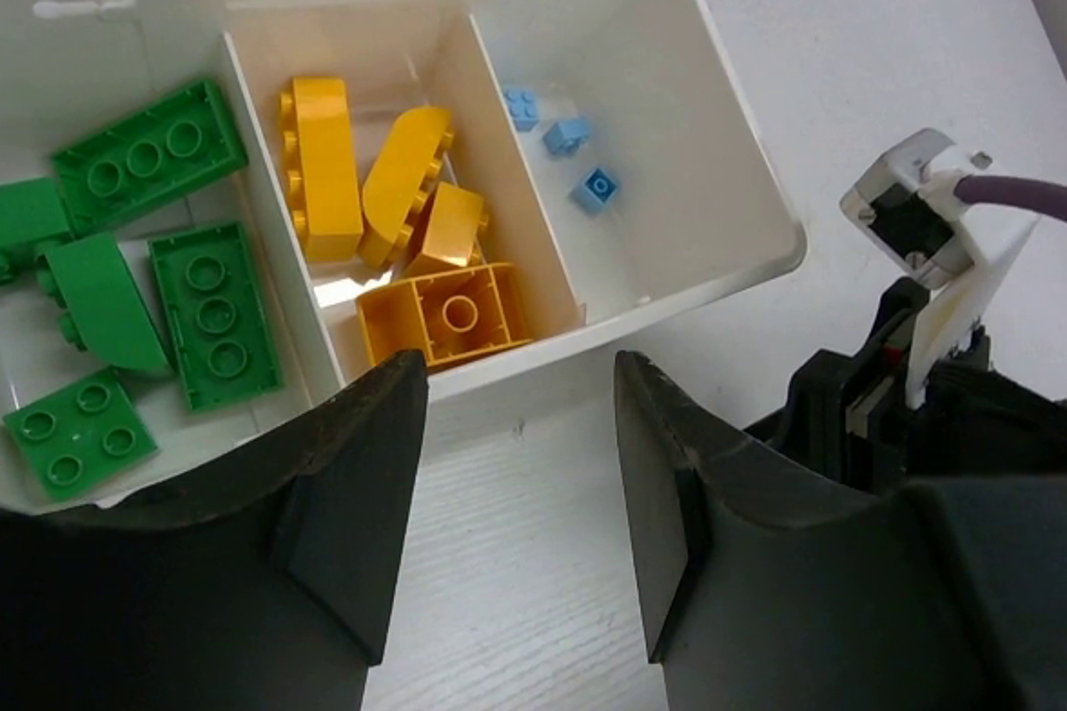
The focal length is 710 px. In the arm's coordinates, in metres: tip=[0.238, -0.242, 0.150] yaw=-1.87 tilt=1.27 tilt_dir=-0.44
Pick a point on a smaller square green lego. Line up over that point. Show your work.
Smaller square green lego: pixel (78, 434)
Where the gripper would land: (456, 409)
Error right in the image ≈ -0.100 m
Error up in the image ≈ -0.004 m
Image right, in the arm's axes = (cos(yaw), sin(yaw)) = (cos(-1.87), sin(-1.87)) = (-0.295, -0.956)
Image up, in the arm's axes = (-sin(yaw), cos(yaw)) = (0.956, -0.295)
Move = error right * image right + error up * image up = -0.100 * (-0.295, -0.956) + (-0.004) * (0.956, -0.295) = (0.026, 0.097) m
New position = tip + move = (0.238, -0.242) + (0.026, 0.097) = (0.264, -0.145) m
Length of the move = sqrt(0.026^2 + 0.097^2) = 0.100 m
Lined up to begin with (within 0.02 m)? 0.100 >= 0.02, so no
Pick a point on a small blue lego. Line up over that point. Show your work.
Small blue lego: pixel (567, 135)
Where the gripper would land: (456, 409)
Error right in the image ≈ 0.067 m
Error up in the image ≈ 0.143 m
Image right, in the arm's axes = (cos(yaw), sin(yaw)) = (cos(-1.87), sin(-1.87)) = (-0.295, -0.956)
Image up, in the arm's axes = (-sin(yaw), cos(yaw)) = (0.956, -0.295)
Move = error right * image right + error up * image up = 0.067 * (-0.295, -0.956) + 0.143 * (0.956, -0.295) = (0.117, -0.106) m
New position = tip + move = (0.238, -0.242) + (0.117, -0.106) = (0.355, -0.348) m
Length of the move = sqrt(0.117^2 + (-0.106)^2) = 0.158 m
Lined up to begin with (within 0.02 m)? 0.158 >= 0.02, so no
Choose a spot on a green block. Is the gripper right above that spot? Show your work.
Green block: pixel (147, 160)
Where the gripper would land: (456, 409)
Error right in the image ≈ -0.097 m
Error up in the image ≈ 0.090 m
Image right, in the arm's axes = (cos(yaw), sin(yaw)) = (cos(-1.87), sin(-1.87)) = (-0.295, -0.956)
Image up, in the arm's axes = (-sin(yaw), cos(yaw)) = (0.956, -0.295)
Move = error right * image right + error up * image up = -0.097 * (-0.295, -0.956) + 0.090 * (0.956, -0.295) = (0.115, 0.066) m
New position = tip + move = (0.238, -0.242) + (0.115, 0.066) = (0.353, -0.176) m
Length of the move = sqrt(0.115^2 + 0.066^2) = 0.133 m
Lined up (within 0.02 m)? 0.133 >= 0.02, so no
